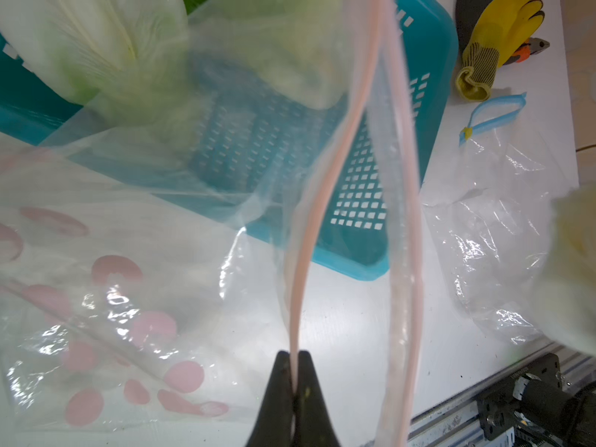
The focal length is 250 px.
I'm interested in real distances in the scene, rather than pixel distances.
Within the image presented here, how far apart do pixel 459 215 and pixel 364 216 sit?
0.215 meters

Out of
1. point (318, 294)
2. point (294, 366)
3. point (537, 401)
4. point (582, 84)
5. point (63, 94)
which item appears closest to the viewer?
point (294, 366)

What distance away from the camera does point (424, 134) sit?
0.881ft

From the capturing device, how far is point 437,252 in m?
0.379

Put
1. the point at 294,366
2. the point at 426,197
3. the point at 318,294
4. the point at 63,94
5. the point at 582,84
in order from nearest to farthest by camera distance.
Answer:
1. the point at 294,366
2. the point at 63,94
3. the point at 318,294
4. the point at 426,197
5. the point at 582,84

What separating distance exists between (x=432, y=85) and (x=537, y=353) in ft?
1.627

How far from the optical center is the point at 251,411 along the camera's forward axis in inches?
11.20

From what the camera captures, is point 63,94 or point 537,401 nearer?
point 63,94

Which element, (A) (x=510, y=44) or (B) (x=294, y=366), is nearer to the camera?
(B) (x=294, y=366)

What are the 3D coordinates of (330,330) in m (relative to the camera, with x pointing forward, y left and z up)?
(0.322, -0.042, -0.129)

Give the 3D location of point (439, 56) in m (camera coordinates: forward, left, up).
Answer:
(0.278, -0.157, 0.173)

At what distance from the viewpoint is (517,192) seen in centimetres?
43.2

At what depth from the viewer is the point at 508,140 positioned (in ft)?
1.398

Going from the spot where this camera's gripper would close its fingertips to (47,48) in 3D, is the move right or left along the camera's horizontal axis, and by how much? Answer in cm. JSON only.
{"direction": "left", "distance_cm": 14.9}

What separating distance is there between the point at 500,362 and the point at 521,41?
488 millimetres

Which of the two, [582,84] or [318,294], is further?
[582,84]

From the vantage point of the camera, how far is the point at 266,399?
7.0 cm

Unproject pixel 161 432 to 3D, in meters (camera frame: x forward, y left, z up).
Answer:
(0.254, 0.141, -0.202)

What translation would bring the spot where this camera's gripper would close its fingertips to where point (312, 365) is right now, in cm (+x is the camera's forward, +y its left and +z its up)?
(-1.1, -0.6, 0.5)

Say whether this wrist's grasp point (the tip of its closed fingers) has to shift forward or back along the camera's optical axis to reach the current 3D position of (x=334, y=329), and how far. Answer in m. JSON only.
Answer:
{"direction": "forward", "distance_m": 0.229}

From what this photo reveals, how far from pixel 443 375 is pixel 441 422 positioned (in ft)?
0.217

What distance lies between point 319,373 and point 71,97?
0.352 m

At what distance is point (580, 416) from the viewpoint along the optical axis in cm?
35.4

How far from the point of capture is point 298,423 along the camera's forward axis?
6.6 cm

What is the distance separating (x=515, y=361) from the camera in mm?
437

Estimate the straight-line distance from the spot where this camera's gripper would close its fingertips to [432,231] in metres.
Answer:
0.347

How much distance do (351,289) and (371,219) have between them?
11.0 cm
